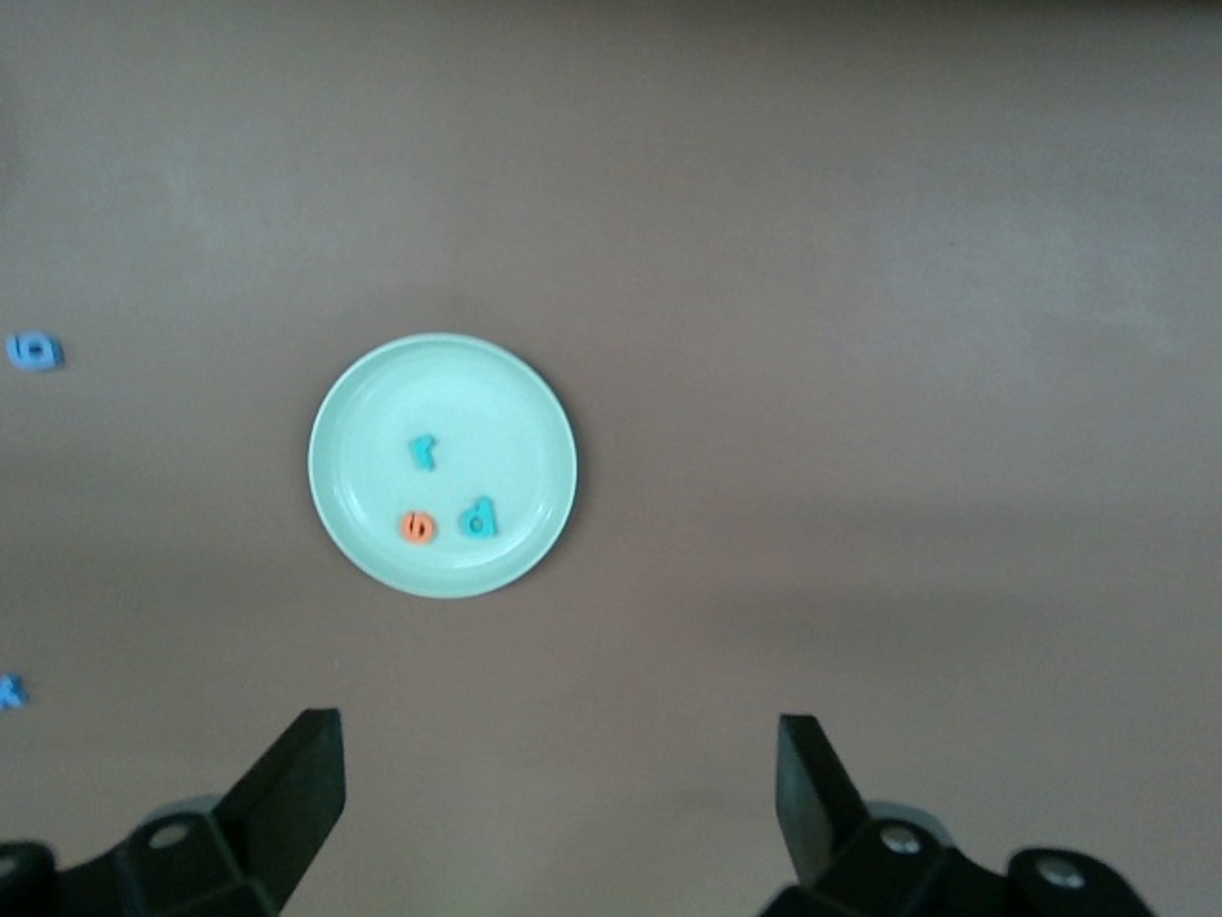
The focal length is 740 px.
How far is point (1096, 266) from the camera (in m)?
0.56
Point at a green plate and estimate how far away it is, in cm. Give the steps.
Pixel: (499, 488)
Edges: (310, 466), (575, 466)
Apparent size = 575 − 310 = 265 px
True size ≈ 19.8 cm
Depth = focal length × true size / apparent size = 740 × 19.8 / 265 = 55.3 cm
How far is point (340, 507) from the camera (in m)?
0.56
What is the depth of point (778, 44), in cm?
53.0
